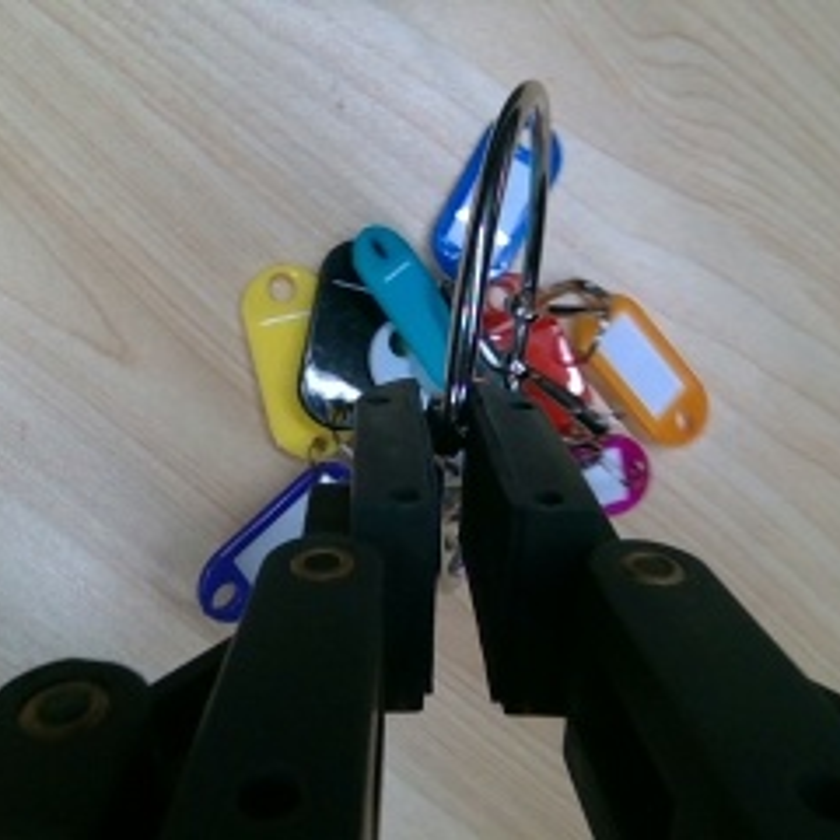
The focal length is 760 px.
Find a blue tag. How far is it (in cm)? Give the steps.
Location: (225, 586)
Edge pixels: (207, 610), (321, 463)
Size in pixels = sqrt((321 - 207)**2 + (610 - 463)**2) = 186 px
Actual size ~ 4.6 cm
Depth = focal length * actual size / size in pixels = 760 * 4.6 / 186 = 18.8 cm
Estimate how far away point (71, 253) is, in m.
0.177
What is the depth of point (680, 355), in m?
0.210
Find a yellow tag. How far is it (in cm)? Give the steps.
Location: (281, 288)
Edge pixels: (276, 267), (296, 451)
Size in pixels = sqrt((296 - 276)**2 + (451 - 267)**2) = 185 px
Actual size ~ 4.5 cm
Depth = focal length * actual size / size in pixels = 760 * 4.5 / 185 = 18.5 cm
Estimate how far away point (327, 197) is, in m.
0.188
